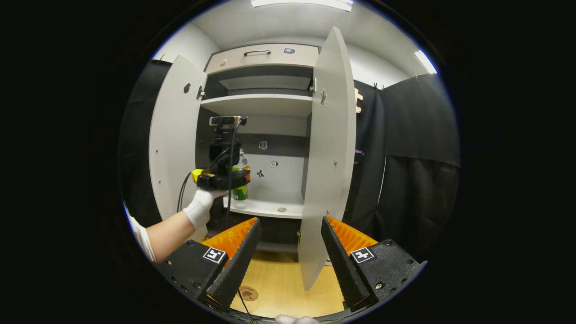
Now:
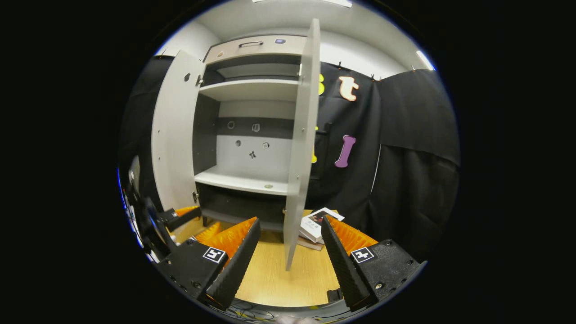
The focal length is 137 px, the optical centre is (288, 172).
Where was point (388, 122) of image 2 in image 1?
[392, 132]
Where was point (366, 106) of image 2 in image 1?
[371, 117]
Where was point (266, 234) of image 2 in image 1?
[279, 256]
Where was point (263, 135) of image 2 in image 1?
[271, 153]
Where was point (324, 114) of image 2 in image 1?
hidden
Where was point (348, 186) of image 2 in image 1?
[356, 199]
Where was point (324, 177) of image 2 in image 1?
hidden
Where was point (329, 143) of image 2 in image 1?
hidden
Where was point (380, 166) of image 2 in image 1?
[386, 177]
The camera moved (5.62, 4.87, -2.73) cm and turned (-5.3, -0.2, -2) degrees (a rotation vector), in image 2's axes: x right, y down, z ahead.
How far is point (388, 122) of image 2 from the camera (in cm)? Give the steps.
Same point in image 1: (392, 132)
Lens distortion: too large to triangulate
Depth by eye: about 81.1 cm
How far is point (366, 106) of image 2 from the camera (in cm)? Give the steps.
Same point in image 1: (371, 117)
Lens distortion: too large to triangulate
Depth by eye: about 89.8 cm
